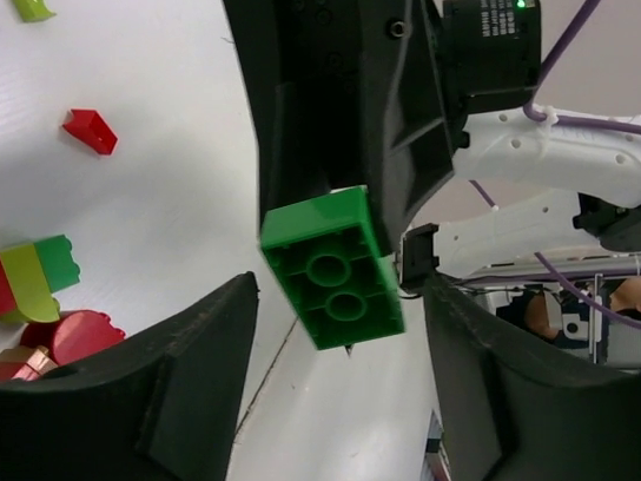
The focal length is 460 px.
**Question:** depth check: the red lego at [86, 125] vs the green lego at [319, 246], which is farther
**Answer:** the red lego

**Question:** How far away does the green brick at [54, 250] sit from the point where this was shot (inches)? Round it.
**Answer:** 11 in

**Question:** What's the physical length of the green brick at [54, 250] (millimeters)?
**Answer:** 31 mm

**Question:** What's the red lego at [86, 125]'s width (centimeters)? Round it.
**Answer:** 2 cm

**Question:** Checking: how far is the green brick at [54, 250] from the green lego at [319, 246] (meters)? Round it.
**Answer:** 0.22 m

